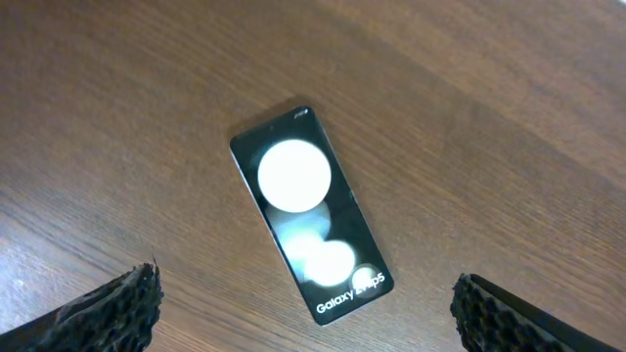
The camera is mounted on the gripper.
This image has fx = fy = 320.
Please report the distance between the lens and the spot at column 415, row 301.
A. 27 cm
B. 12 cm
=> A.
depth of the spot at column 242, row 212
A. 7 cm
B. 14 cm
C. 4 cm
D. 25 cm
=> D.
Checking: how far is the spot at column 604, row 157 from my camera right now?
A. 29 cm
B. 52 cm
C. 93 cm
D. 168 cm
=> A.
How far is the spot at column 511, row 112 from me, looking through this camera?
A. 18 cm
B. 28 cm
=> B.
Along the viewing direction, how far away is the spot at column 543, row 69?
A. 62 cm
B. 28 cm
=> B.
